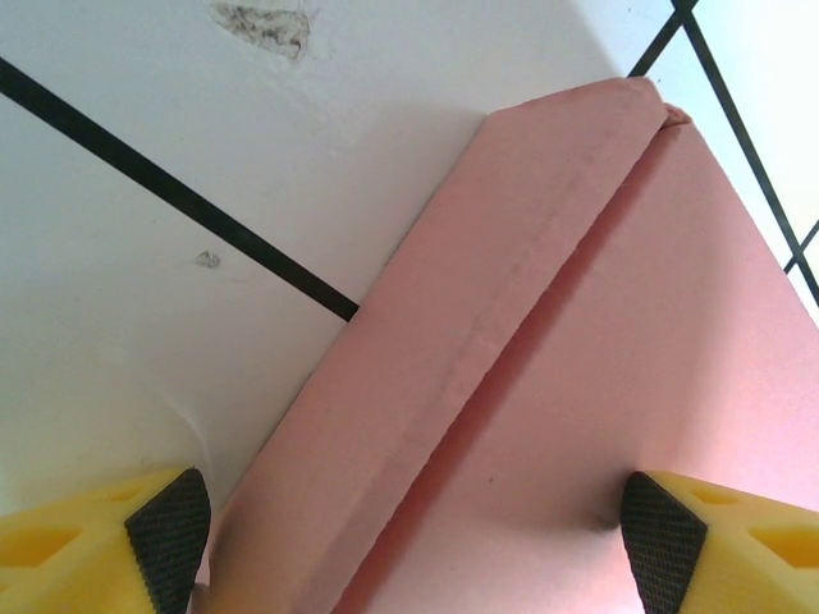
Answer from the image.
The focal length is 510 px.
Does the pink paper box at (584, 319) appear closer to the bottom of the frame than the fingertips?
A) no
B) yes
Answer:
A
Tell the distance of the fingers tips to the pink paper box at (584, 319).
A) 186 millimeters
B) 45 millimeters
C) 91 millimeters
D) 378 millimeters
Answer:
B
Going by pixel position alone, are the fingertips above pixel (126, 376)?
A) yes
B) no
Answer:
B
